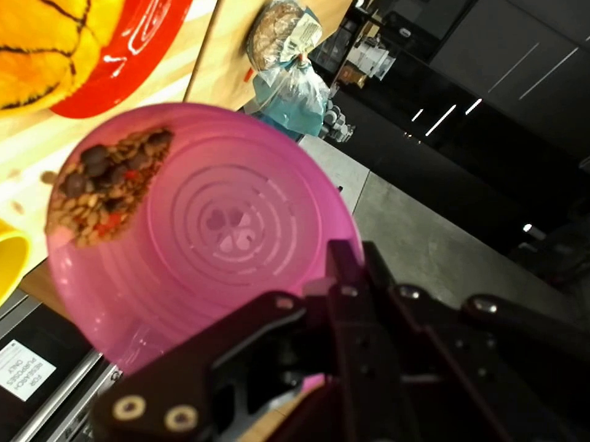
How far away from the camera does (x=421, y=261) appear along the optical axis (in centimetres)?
521.2

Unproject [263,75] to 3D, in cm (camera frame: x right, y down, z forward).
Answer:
(-6.2, -28.9, 89.5)

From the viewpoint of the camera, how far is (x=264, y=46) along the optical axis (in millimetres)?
849

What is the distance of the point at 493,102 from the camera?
16.458 feet

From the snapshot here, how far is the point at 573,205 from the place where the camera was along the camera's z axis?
5.492 metres

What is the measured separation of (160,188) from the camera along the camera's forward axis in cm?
18.5

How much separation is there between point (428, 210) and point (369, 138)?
1212 mm

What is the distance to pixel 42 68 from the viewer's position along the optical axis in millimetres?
212

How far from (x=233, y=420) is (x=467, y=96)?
5485mm

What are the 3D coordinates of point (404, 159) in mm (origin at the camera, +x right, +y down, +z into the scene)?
(1363, -769, 5740)

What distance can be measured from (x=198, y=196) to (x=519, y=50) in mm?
5249

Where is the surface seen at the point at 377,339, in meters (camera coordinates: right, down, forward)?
(0.018, 0.025, 0.098)

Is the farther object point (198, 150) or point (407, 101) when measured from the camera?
point (407, 101)

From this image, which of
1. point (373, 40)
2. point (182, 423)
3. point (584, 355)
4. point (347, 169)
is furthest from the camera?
point (347, 169)

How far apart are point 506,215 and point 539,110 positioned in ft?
4.611

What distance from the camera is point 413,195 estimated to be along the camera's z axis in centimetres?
600.5

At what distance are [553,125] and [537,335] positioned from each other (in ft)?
18.630

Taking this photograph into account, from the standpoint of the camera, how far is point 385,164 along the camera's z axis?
5.838 meters

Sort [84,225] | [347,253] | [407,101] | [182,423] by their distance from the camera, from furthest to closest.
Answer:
[407,101] > [84,225] > [347,253] > [182,423]

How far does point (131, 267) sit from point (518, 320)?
5.66 inches

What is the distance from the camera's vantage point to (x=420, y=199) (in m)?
6.008

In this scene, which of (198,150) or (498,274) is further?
(498,274)
